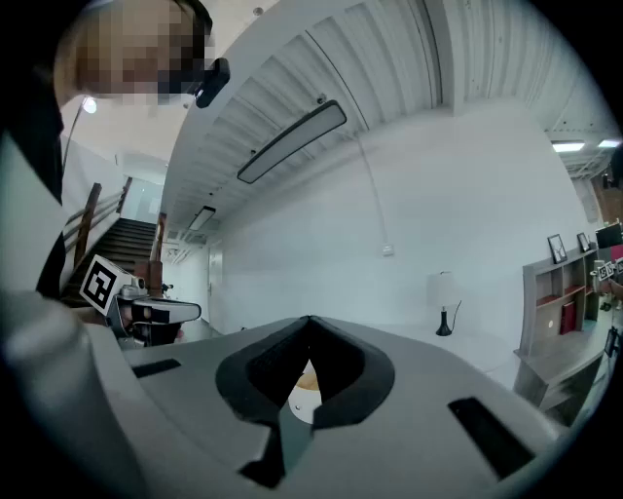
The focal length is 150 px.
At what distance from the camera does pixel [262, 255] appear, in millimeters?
Depth: 1995 millimeters.

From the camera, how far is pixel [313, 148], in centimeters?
It's about 152.8 centimeters away.

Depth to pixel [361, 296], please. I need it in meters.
Looks like 1.118 meters.

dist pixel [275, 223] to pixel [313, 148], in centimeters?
Straight line: 104.3 centimeters.

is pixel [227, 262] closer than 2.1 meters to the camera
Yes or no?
No.

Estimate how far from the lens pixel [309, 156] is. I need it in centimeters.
Looks like 163.5 centimeters.

